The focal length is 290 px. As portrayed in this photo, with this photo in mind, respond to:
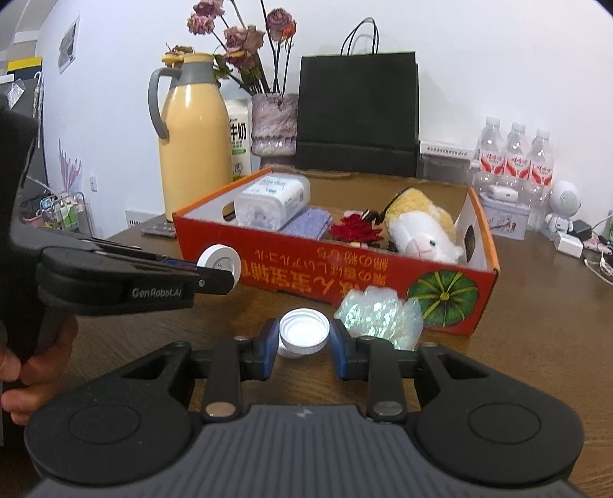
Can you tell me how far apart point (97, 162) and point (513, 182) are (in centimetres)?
171.4

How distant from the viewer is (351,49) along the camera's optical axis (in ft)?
1.77

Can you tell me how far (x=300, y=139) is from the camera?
579mm

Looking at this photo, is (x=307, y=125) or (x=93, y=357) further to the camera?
(x=307, y=125)

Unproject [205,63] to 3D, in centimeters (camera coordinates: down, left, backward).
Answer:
(-34.1, 17.6, -39.9)

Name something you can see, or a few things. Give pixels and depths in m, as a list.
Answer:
- white bottle cap [304,331]: 0.137 m
- crumpled iridescent wrapper [379,312]: 0.171 m
- wooden table [536,345]: 0.192 m

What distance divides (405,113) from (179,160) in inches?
16.22

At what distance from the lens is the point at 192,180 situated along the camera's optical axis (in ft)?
1.48

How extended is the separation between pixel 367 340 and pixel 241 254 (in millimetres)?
196

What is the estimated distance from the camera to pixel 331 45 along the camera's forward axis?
1.801ft

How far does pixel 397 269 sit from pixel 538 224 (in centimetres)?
52.8

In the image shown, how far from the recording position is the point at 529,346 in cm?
19.3

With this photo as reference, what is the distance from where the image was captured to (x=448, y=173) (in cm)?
46.2

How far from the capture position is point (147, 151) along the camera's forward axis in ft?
3.13

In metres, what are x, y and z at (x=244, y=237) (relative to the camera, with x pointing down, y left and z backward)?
(-0.018, 0.056, -0.260)

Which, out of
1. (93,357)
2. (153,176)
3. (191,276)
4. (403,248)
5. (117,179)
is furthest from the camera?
(117,179)

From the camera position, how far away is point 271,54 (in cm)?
58.4
